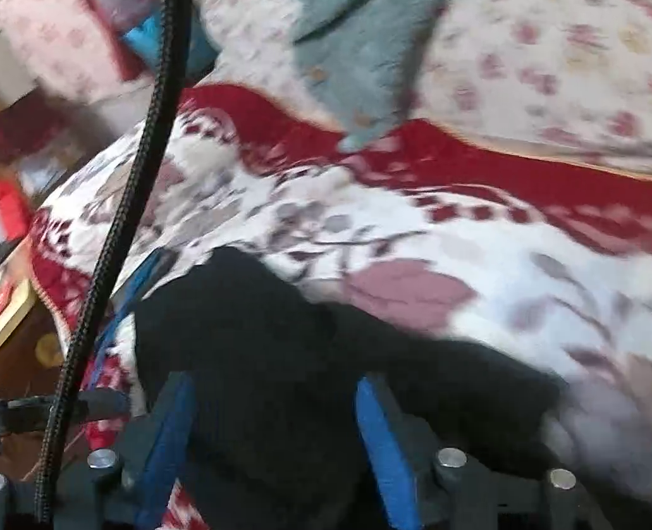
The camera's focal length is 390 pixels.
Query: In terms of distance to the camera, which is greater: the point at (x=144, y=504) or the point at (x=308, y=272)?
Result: The point at (x=308, y=272).
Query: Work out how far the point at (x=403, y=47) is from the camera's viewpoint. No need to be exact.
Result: 40 centimetres.
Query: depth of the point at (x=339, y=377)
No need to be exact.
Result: 18 centimetres.
